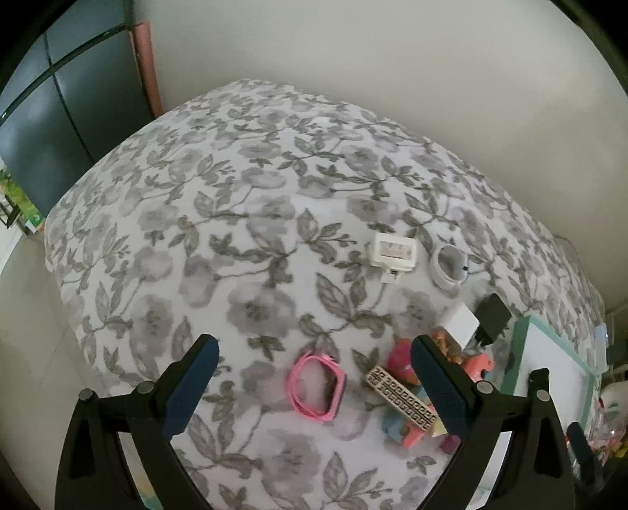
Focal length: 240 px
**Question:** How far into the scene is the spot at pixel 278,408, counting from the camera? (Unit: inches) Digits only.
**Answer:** 7.7

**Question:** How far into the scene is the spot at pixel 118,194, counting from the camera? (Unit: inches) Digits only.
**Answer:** 12.2

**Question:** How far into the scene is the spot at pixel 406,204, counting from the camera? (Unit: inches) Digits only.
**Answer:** 12.7

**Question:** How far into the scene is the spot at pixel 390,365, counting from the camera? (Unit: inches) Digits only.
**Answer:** 8.0

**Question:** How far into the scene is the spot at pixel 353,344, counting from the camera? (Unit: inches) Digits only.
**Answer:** 9.1

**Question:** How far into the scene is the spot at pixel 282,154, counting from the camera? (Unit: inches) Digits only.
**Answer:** 14.1

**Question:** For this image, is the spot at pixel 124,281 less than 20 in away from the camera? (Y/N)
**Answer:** Y.

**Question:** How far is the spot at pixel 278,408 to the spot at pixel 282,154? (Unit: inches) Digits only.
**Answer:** 13.9

